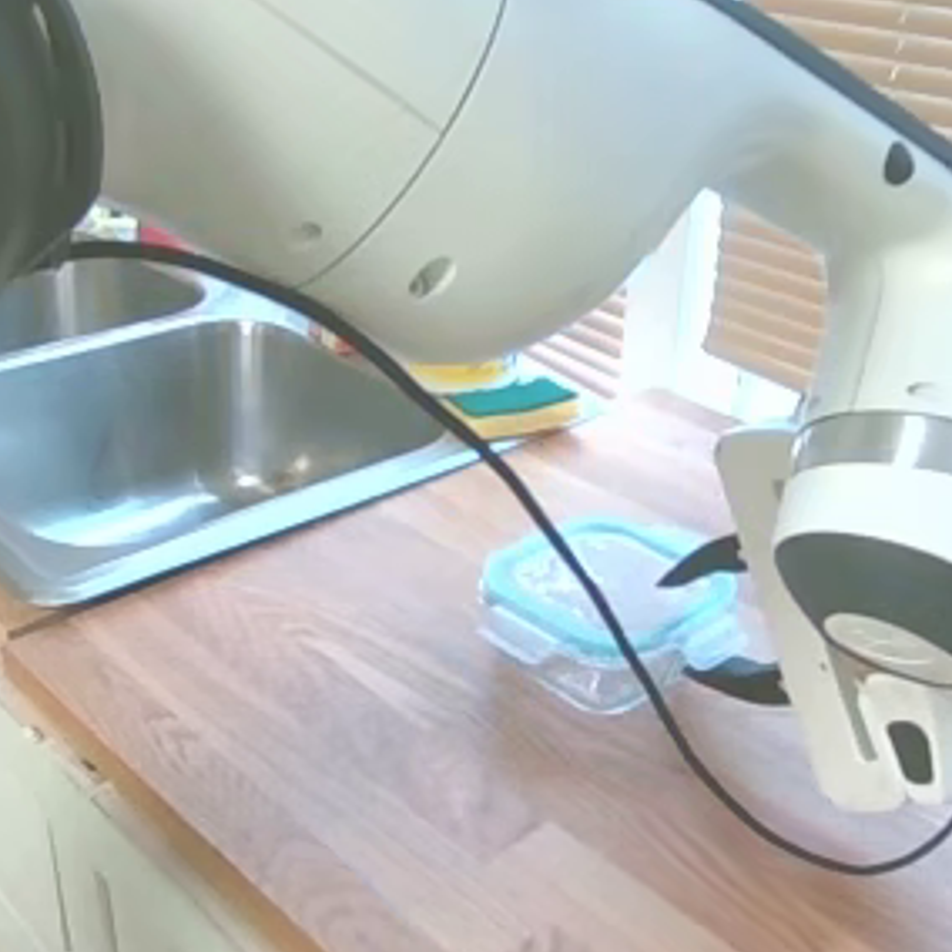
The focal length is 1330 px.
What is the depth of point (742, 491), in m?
0.651
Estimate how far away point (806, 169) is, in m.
0.415
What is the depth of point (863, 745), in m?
0.624
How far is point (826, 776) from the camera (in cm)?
65.0
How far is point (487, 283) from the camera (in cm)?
30.7
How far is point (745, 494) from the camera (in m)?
0.649
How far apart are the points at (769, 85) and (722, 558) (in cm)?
35.2
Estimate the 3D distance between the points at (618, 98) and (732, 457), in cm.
36.3
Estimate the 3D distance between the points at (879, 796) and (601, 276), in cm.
38.2
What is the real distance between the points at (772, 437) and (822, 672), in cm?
11.4
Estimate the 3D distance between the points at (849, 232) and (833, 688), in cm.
25.0
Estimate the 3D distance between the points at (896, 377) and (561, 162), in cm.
20.1
